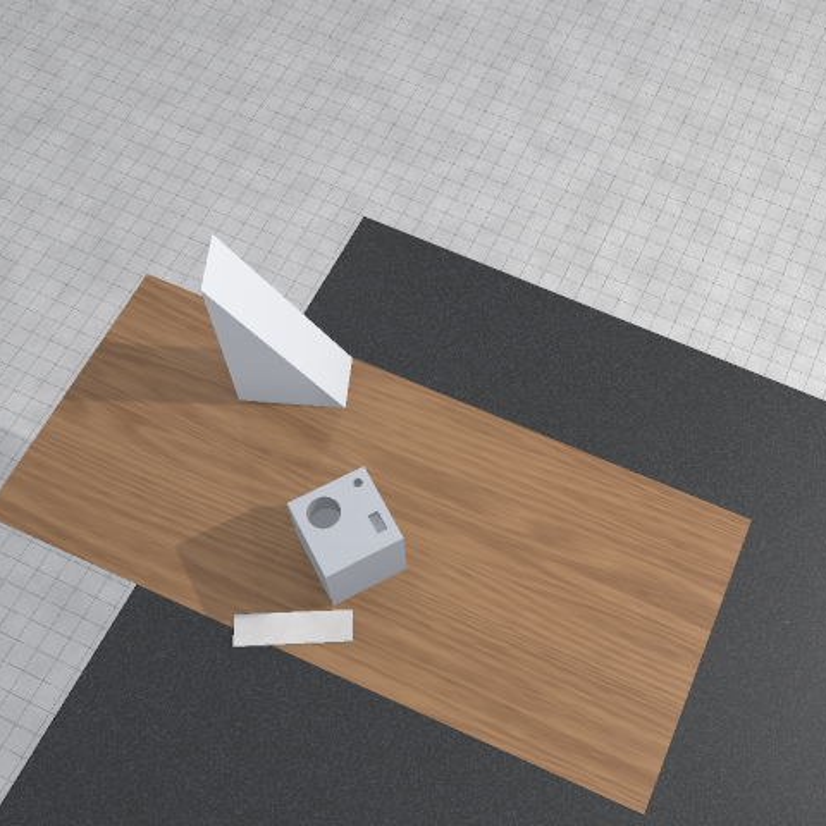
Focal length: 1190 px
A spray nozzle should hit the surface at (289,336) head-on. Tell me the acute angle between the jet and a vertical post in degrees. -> 63°
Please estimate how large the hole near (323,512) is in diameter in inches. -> 1.1 inches
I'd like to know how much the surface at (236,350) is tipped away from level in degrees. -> 90°
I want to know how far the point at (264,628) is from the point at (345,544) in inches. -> 4.6 inches
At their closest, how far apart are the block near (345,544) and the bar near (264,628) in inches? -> 0.2 inches
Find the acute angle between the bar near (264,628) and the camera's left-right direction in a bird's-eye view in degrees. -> 1°
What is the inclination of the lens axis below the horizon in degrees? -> 64°
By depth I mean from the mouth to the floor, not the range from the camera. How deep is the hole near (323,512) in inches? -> 1.0 inches
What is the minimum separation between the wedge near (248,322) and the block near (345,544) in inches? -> 3.8 inches
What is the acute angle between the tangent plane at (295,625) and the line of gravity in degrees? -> 90°
